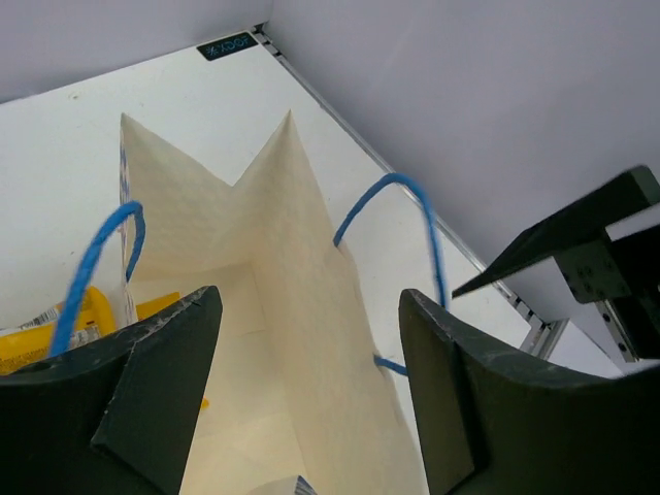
i need the depth for the paper bag near 303,404
(in mm)

about 402 millimetres

Relative to my gripper, is the paper bag near 303,404 on the left or the right?

left

